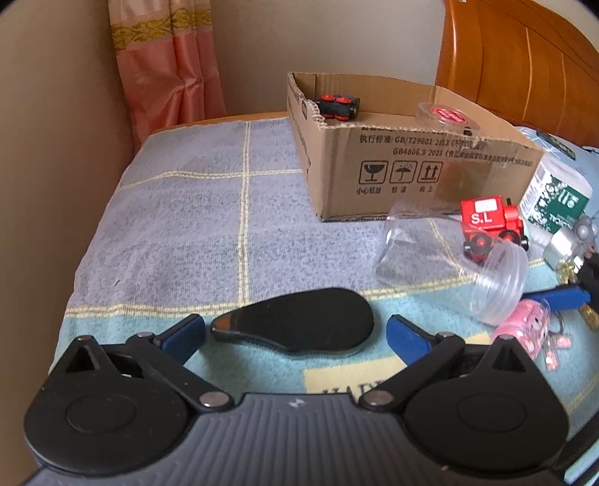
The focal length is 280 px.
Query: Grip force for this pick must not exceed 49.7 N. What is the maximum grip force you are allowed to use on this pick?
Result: The maximum grip force I may use is 49.7 N.
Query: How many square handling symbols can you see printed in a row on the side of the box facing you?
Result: There are three square symbols in the row.
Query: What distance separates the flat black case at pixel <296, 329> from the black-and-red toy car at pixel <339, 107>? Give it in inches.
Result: 11.8 in
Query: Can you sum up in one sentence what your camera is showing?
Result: My gripper is open around a flat, dark, rounded object on a grey and blue checked cloth, with an open cardboard box, small toys, a clear plastic container and other clutter nearby.
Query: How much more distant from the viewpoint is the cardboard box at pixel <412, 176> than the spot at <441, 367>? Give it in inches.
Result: 4.7 in
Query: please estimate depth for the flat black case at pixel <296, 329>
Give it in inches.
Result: 5.5 in
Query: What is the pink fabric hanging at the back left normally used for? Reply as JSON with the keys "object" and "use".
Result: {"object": "curtain", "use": "covering a window or opening to block light and give privacy"}
